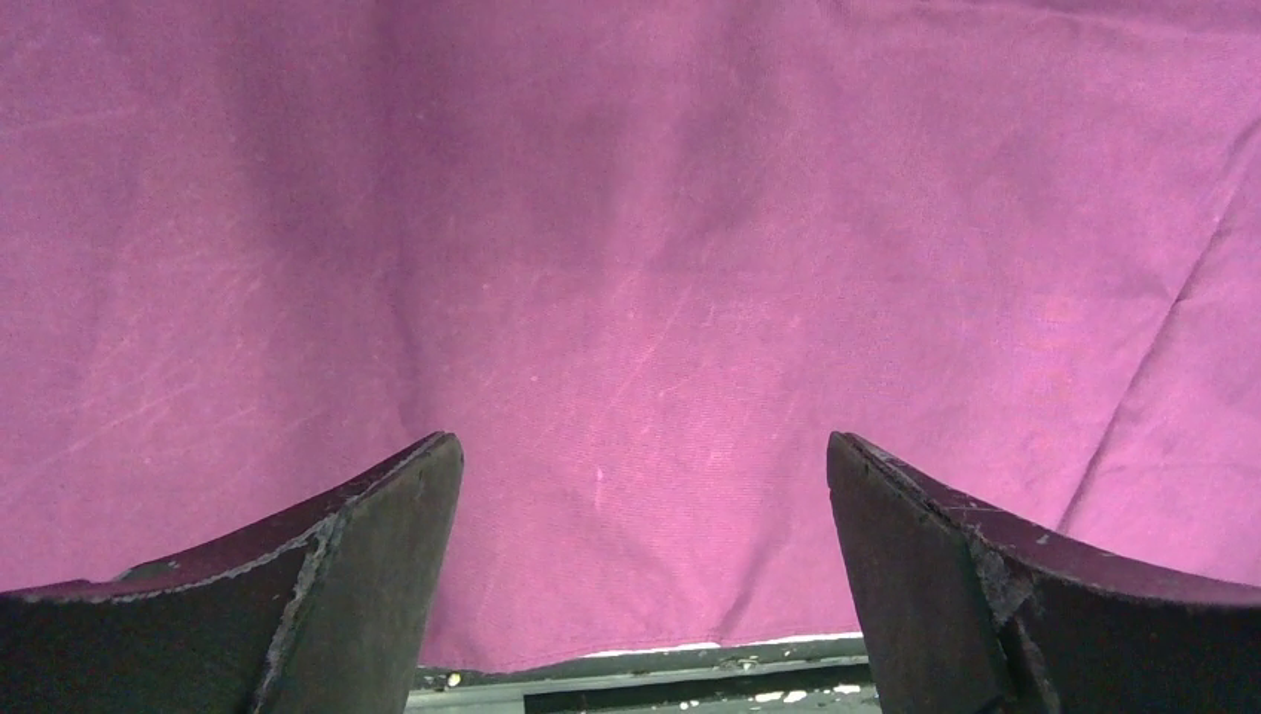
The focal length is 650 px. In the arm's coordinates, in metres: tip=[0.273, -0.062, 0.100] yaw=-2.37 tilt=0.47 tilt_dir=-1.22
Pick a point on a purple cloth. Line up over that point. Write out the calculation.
Purple cloth: at (641, 238)
Going straight down, the gripper lands at: (594, 312)
Offset right in the image ≈ 0.017 m
Offset up in the image ≈ 0.025 m
Image right, in the arm's axes = (cos(yaw), sin(yaw)) = (cos(-2.37), sin(-2.37)) = (-0.717, -0.697)
Image up, in the arm's axes = (-sin(yaw), cos(yaw)) = (0.697, -0.717)
Move = offset right × image right + offset up × image up = 0.017 × (-0.717, -0.697) + 0.025 × (0.697, -0.717) = (0.005, -0.030) m
Target = tip + move = (0.273, -0.062) + (0.005, -0.030) = (0.278, -0.092) m
Distance to move = √(0.005² + (-0.030)²) = 0.030 m
Lined up before moving (within 0.02 m)? 0.030 ≥ 0.02, so no
